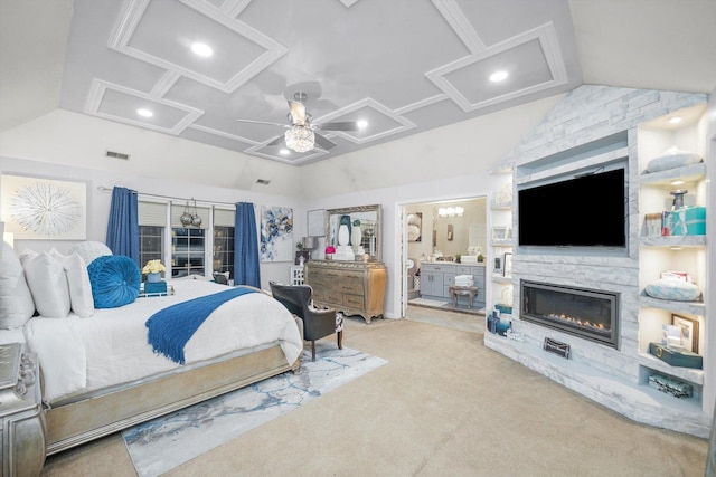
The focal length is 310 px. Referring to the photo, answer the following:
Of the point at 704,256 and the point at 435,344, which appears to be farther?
the point at 435,344

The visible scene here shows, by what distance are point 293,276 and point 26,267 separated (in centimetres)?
496

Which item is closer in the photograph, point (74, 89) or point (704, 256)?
point (704, 256)

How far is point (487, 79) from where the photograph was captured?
2963 millimetres

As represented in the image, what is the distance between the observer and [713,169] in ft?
6.96

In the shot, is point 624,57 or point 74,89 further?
point 74,89

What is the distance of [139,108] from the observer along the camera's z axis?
3.61 m

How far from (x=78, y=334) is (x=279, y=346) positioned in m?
1.53

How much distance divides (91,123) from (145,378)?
138 inches

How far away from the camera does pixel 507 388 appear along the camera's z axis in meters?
2.85

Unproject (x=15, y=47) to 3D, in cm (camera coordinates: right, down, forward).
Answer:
(-235, -131, 210)

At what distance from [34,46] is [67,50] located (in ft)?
1.00

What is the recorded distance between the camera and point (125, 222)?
469 cm

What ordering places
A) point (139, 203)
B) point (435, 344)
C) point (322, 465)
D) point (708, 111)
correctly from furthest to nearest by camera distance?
point (139, 203)
point (435, 344)
point (708, 111)
point (322, 465)

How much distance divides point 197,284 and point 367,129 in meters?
3.01

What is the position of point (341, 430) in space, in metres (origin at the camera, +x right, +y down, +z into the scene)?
(-0.12, 1.37, 2.19)

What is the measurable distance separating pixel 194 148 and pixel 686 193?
5844mm

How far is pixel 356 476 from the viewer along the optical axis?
176 cm

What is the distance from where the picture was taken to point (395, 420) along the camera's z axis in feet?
7.58

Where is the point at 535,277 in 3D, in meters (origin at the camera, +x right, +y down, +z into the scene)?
(2.07, 0.46, 3.58)

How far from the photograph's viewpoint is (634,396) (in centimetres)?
240

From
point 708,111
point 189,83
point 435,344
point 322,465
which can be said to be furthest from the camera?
point 435,344

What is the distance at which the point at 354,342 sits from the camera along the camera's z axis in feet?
13.7
